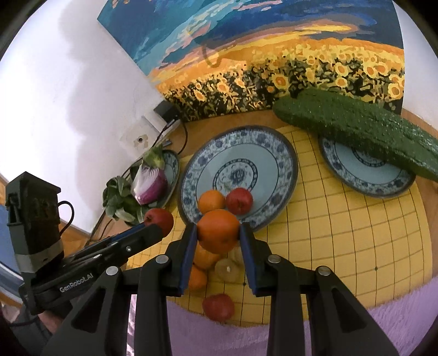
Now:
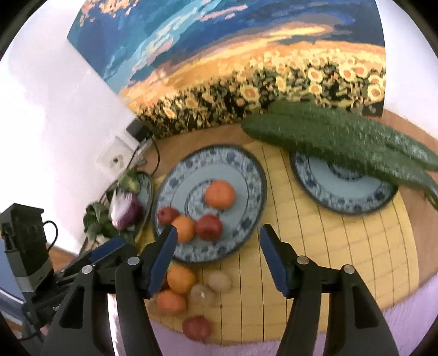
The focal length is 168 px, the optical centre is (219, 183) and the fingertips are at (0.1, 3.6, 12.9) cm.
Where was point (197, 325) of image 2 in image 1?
[219, 304]
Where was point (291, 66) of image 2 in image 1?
[320, 59]
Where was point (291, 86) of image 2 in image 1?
[319, 78]
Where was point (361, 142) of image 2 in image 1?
[383, 130]
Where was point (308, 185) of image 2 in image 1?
[335, 167]
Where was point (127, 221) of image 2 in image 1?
[151, 196]
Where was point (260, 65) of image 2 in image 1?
[292, 55]
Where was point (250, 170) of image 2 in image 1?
[280, 150]
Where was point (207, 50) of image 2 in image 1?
[243, 38]
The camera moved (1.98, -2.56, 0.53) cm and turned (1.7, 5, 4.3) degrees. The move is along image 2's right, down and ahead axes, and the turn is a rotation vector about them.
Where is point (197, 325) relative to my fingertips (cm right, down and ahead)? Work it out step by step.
Same point in image 1: (219, 304)
Lens distortion: too large to triangulate
Depth ≈ 12.5 cm
Right of the camera ≈ -2.3 cm
Down from the camera ≈ 14.5 cm
Offset = (right, down, depth) − fingertips = (-2.3, 14.5, 12.5) − (0.1, 3.6, 12.9) = (-2.4, 10.9, -0.4) cm
Would closing now pinch that exact spot? no
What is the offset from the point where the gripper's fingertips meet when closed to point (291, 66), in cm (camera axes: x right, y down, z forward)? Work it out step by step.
Same point in image 1: (320, 59)
Lens distortion: too large to triangulate
Depth ≈ 16.9 cm
Right of the camera ≈ 9.6 cm
Down from the camera ≈ -15.5 cm
Offset = (right, down, depth) − fingertips = (9.6, -15.5, 16.9) − (0.1, 3.6, 12.9) = (9.5, -19.1, 4.0) cm
Would closing now pinch that exact spot? no
